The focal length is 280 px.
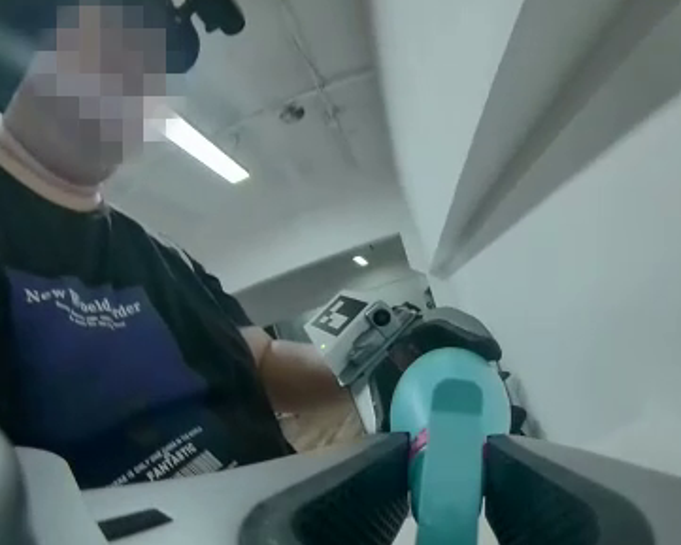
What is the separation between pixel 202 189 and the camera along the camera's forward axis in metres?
3.820

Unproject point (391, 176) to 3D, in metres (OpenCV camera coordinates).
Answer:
(0.605, -1.248, 3.589)

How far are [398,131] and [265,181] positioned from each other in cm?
231.8

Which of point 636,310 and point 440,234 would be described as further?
point 440,234

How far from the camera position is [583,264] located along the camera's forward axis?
0.472 metres

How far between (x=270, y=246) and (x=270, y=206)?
53.6 centimetres

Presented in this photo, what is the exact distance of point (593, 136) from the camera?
0.339 m

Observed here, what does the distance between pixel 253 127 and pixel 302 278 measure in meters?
4.136

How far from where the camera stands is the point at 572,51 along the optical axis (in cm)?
28.2

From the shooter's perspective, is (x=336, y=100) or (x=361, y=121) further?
(x=361, y=121)

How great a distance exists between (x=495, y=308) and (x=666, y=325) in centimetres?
117.0

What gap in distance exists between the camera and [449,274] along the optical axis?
2623 millimetres

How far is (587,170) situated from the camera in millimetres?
382

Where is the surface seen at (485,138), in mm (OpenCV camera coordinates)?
(294, -303, 536)

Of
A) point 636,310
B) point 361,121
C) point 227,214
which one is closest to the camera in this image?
point 636,310

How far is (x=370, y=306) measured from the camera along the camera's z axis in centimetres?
28.9

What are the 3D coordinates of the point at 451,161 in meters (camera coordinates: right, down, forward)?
(0.299, -0.328, 0.748)

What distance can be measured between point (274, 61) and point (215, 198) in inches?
94.60

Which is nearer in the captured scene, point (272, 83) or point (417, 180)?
point (417, 180)

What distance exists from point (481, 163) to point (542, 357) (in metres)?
0.767

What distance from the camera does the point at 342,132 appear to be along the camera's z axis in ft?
9.520

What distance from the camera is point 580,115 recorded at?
356 mm

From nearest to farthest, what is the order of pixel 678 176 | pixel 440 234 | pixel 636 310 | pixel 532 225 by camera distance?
pixel 678 176 < pixel 636 310 < pixel 532 225 < pixel 440 234
